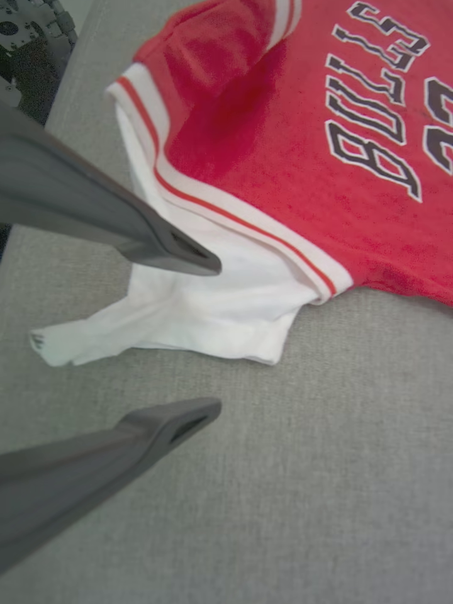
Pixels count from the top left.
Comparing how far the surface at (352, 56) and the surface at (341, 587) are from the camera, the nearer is the surface at (341, 587).
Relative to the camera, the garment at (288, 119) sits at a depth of 187 millimetres.
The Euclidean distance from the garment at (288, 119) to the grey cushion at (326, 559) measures 231 millimetres.
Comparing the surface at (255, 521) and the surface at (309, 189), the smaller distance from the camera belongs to the surface at (255, 521).
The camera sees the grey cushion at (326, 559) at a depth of 125 millimetres.
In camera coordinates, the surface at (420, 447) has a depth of 150 millimetres.
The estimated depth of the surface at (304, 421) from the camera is 140 millimetres.
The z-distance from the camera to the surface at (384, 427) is 148 millimetres.
